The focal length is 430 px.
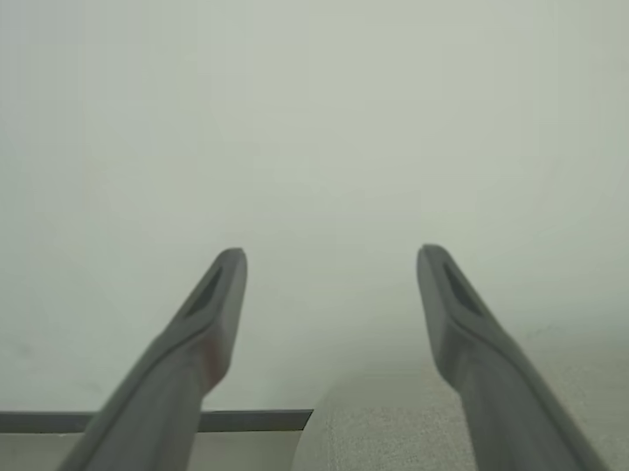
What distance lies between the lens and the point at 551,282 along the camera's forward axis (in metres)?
0.66

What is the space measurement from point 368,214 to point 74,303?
18.44 inches

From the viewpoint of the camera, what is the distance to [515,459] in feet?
0.20

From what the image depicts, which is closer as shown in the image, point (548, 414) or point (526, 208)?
point (548, 414)

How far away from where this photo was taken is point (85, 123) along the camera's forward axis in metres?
0.54

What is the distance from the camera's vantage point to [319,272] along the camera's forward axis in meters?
0.64

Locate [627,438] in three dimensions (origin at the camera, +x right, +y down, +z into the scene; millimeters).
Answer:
(246, 159, 330)

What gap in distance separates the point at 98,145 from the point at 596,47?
0.63 meters

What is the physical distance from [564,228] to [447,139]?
22.9 centimetres

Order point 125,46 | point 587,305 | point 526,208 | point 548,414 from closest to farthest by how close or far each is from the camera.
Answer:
1. point 548,414
2. point 125,46
3. point 526,208
4. point 587,305

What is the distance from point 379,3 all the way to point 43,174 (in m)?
0.48

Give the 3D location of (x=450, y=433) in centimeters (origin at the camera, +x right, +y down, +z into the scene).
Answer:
(10.8, 15.8, 33.9)

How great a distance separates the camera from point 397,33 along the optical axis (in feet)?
1.67

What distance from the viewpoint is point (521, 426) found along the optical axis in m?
0.07

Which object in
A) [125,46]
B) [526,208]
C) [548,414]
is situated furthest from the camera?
[526,208]

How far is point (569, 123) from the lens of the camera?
0.56 m

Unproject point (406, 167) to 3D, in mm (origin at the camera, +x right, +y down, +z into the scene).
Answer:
(123, -91, 577)

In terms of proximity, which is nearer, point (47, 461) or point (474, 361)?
point (474, 361)

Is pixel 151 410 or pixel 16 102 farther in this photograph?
pixel 16 102

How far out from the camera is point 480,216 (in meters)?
0.61

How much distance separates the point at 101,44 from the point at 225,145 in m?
0.18

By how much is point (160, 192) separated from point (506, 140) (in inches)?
18.27

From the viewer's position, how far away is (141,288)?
64.6 cm
